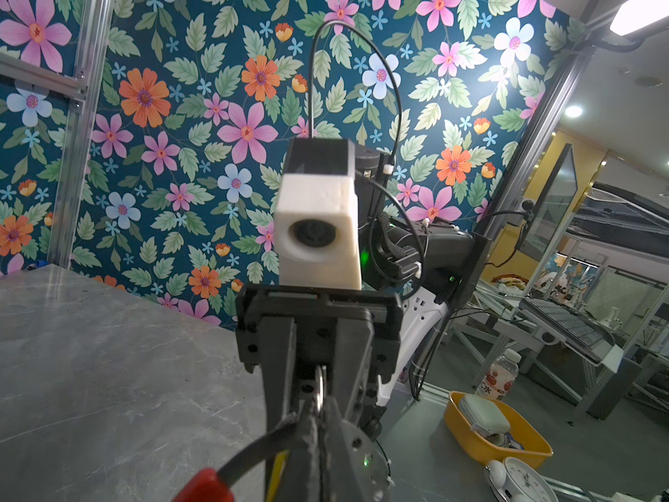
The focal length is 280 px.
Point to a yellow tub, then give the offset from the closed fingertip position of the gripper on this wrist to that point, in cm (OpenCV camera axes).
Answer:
[471, 438], offset (31.9, 35.2, 56.1)

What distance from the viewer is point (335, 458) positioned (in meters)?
0.066

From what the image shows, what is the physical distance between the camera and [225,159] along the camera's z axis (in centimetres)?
69.1

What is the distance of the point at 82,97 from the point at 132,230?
29.6cm

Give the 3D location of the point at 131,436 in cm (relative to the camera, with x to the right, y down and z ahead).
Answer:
(-30.3, 25.9, 40.2)

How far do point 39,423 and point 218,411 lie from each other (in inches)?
9.54

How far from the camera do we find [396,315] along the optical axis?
0.172 m

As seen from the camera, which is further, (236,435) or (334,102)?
(334,102)

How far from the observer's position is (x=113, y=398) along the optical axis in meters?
0.439

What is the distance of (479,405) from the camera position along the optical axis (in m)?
0.719

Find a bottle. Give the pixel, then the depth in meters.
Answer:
(499, 377), 0.855 meters

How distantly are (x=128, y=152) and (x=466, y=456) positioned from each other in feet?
3.475

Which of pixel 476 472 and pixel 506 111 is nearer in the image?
pixel 476 472

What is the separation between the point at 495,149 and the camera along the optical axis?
2.357 ft

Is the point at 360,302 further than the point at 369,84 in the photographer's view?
No

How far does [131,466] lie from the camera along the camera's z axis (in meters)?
0.369

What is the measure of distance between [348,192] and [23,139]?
79.4 centimetres

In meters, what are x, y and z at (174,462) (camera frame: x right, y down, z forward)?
(-0.233, 0.290, 0.396)

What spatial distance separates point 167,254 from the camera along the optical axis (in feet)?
2.412
